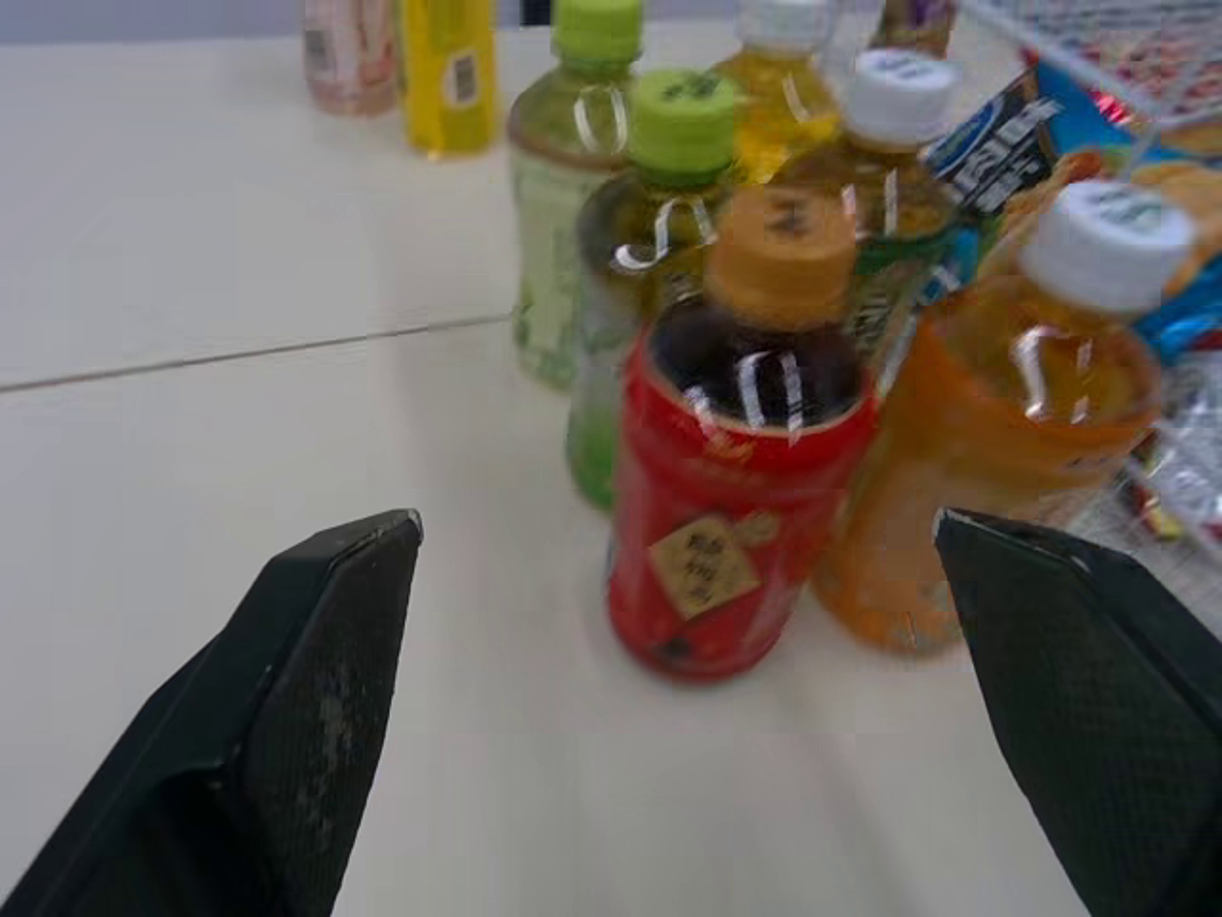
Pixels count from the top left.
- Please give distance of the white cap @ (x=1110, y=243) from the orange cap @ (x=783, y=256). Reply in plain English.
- The orange cap @ (x=783, y=256) lies at a distance from the white cap @ (x=1110, y=243) of about 2.8 inches.
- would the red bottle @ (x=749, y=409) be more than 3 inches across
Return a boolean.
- false
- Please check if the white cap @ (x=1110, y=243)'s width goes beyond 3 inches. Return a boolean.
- false
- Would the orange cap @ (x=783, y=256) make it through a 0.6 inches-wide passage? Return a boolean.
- false
